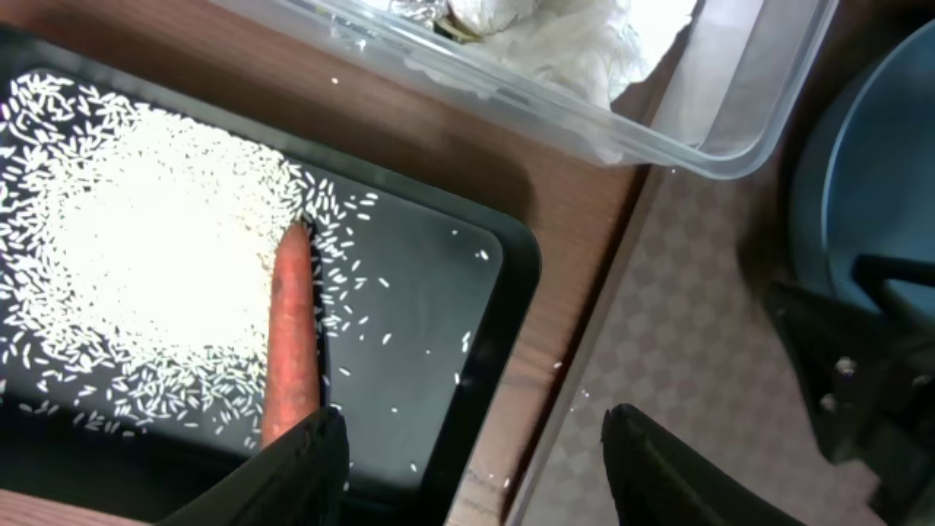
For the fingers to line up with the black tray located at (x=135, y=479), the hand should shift 17 centimetres to the left.
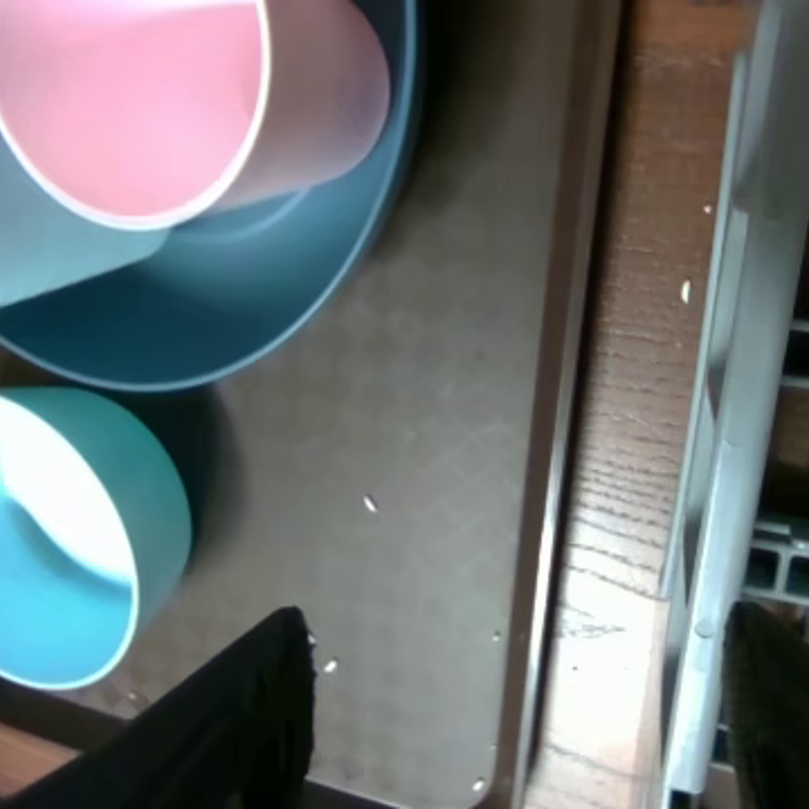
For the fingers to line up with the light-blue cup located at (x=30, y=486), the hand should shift 21 centimetres to the left.
